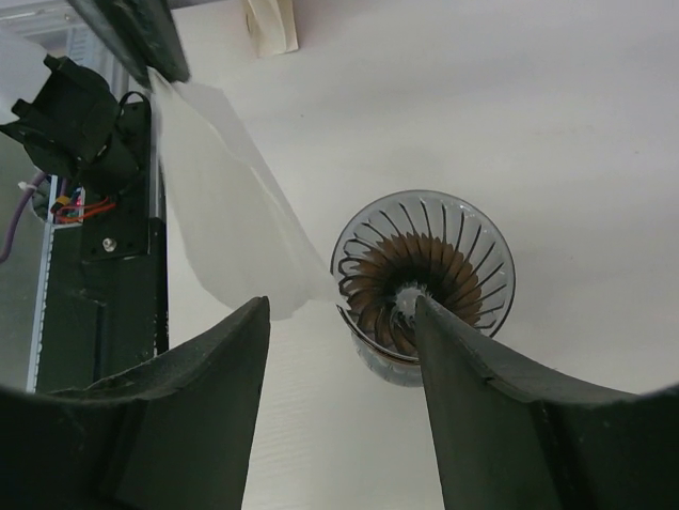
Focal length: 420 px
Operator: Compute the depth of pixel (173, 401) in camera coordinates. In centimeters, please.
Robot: About 6.8 centimeters.
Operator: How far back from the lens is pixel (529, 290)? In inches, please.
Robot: About 15.8 inches.
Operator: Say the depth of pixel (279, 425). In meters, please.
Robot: About 0.377 meters.
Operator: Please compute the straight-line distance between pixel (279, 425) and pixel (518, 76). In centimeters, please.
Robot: About 46.6 centimeters.
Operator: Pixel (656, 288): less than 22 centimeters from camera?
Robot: No.
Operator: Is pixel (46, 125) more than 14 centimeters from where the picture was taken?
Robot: Yes.
